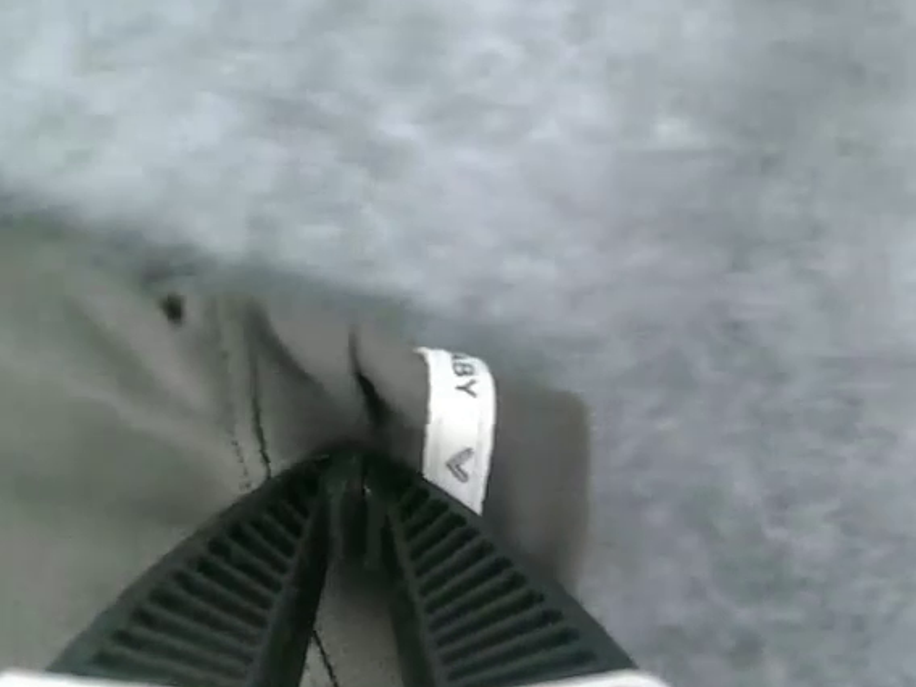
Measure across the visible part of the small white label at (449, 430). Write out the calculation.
Real size: about 1.1 cm
Edges: (425, 431), (494, 429)
Apparent size = sqrt((494 - 425)^2 + (431 - 429)^2) = 69 px
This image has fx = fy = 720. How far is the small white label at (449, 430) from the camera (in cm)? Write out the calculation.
Depth = focal length * real size / apparent size = 720 * 1.1 / 69 = 11.5 cm
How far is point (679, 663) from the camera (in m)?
0.138
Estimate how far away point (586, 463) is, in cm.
12.3
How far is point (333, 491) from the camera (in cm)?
11.9
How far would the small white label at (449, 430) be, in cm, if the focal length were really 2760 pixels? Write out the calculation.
Depth = focal length * real size / apparent size = 2760 * 1.1 / 69 = 44.0 cm
